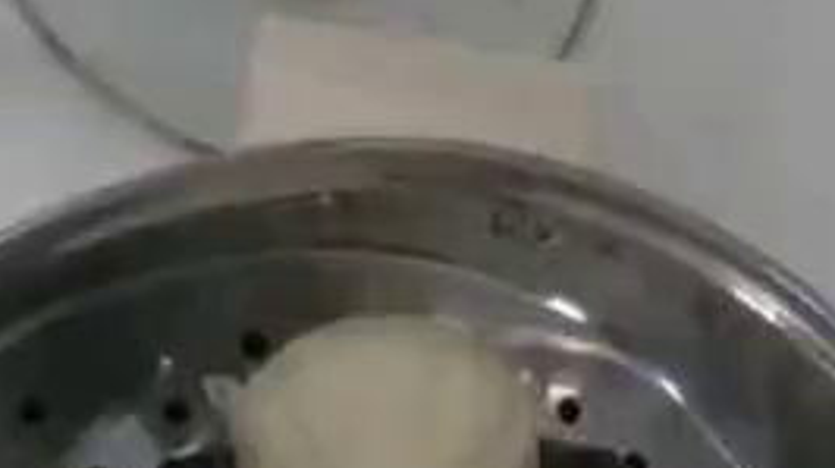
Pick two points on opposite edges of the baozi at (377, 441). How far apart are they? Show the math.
Actual size ≈ 5.9 cm
Edge pixels: (233, 441), (538, 441)
Apparent size = 538 − 233 = 305 px
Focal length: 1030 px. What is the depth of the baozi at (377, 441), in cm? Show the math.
Distance = focal length × actual size / apparent size = 1030 × 5.9 / 305 = 19.9 cm
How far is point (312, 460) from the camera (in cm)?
18.9
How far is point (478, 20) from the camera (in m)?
0.454
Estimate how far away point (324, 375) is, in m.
0.196
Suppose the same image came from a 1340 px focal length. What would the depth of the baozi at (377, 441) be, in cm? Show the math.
Distance = focal length × actual size / apparent size = 1340 × 5.9 / 305 = 25.9 cm
